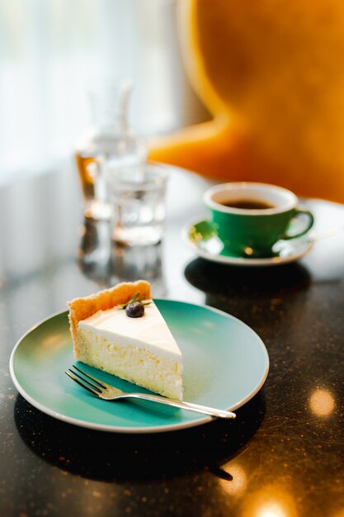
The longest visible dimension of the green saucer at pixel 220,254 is 13.5 cm.
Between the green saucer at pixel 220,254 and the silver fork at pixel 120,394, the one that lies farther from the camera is the green saucer.
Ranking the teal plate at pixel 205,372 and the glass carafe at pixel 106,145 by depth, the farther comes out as the glass carafe.
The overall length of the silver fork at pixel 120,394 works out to 14.1 cm.
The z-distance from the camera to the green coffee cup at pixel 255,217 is 105.3 cm.
